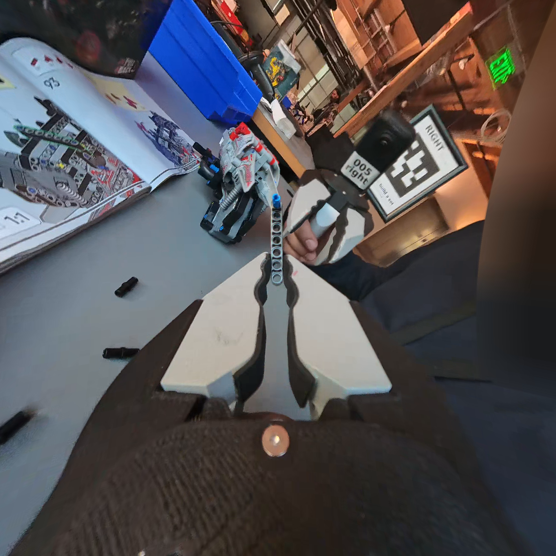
From the viewpoint of this photo, the spot at pixel <350, 147> is 61.4 in away.
The camera is separated from the spot at pixel <252, 546> by 1.5 in.
The estimated depth of the spot at pixel <303, 163> from the camera is 30.6 in.
In camera coordinates, the spot at pixel <461, 68> has a depth of 150.1 in.
